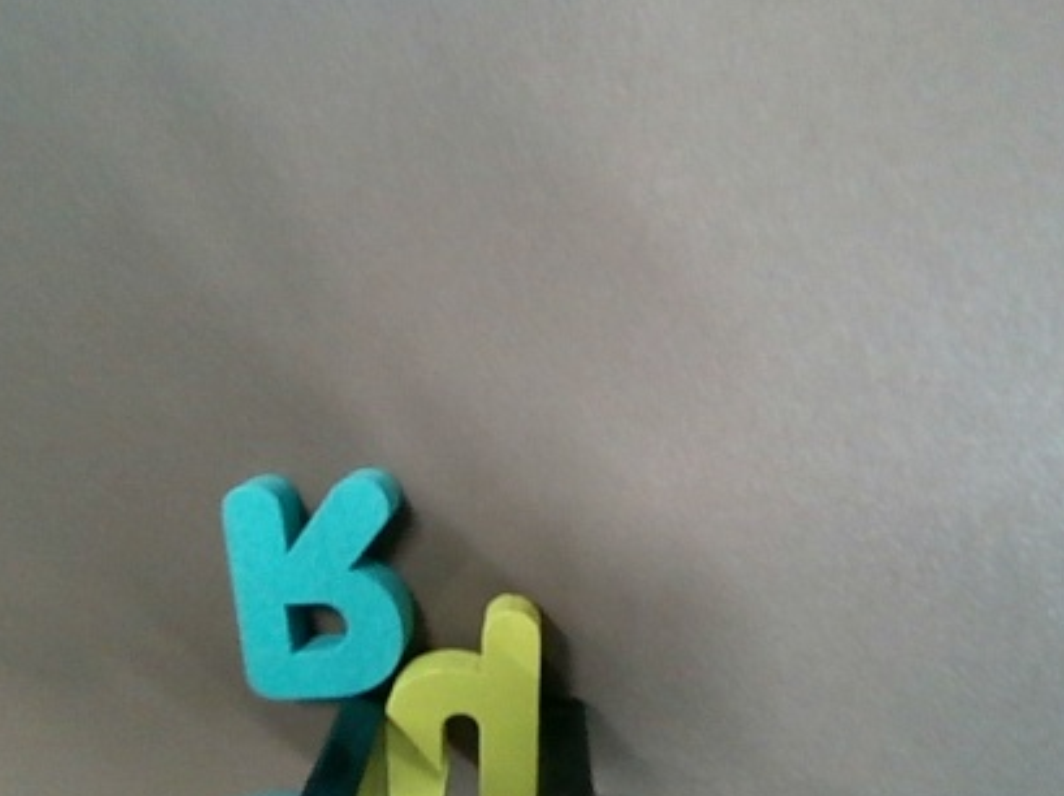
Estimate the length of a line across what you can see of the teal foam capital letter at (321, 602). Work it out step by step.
Actual size ≈ 2.8 cm
Edges: (313, 516), (330, 697)
Size in pixels = √((330 − 313)² + (697 − 516)²) = 182 px
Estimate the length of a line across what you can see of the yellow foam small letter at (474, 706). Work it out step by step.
Actual size ≈ 2.2 cm
Edges: (388, 706), (537, 706)
Size in pixels = 537 − 388 = 149 px
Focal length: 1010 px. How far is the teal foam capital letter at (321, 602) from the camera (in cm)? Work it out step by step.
Distance = focal length × actual size ÷ size in pixels = 1010 × 2.8 ÷ 182 = 15.5 cm
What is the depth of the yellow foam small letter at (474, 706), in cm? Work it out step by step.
Distance = focal length × actual size ÷ size in pixels = 1010 × 2.2 ÷ 149 = 14.9 cm
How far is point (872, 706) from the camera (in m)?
0.15
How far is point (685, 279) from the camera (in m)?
0.14
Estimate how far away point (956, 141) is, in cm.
13.6
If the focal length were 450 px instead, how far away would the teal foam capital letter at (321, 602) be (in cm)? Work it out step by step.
Distance = focal length × actual size ÷ size in pixels = 450 × 2.8 ÷ 182 = 6.9 cm
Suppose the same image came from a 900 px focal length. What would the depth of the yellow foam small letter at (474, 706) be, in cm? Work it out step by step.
Distance = focal length × actual size ÷ size in pixels = 900 × 2.2 ÷ 149 = 13.3 cm
